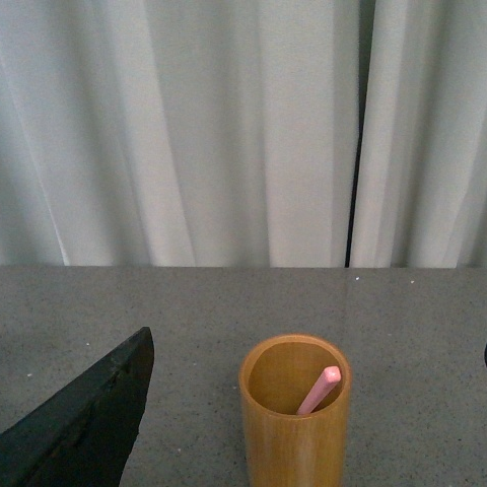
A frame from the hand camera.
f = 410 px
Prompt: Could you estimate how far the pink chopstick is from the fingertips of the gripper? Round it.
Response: Right now, the pink chopstick is 10 cm from the gripper tips.

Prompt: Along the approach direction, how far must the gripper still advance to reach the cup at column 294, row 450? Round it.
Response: Projected onto the approach axis, the distance from the fingertips to the cup comes to 9 cm.

